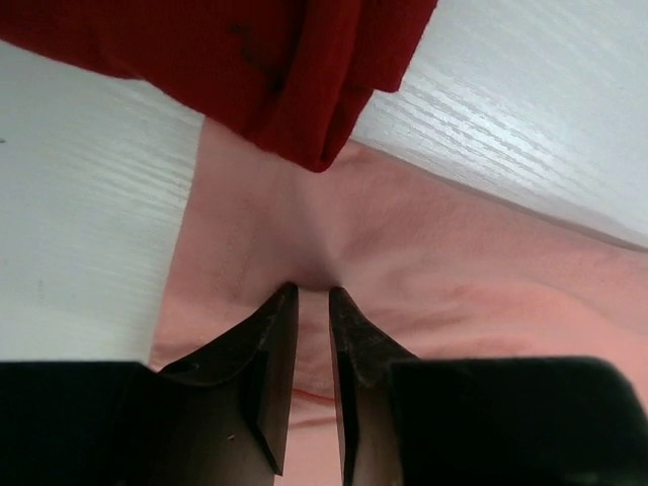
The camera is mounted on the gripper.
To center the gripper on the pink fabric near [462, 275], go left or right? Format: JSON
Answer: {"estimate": "right"}
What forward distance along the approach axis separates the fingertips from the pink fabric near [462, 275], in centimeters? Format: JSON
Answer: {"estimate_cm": 0.7}
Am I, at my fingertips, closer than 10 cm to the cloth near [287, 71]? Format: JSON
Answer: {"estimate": true}
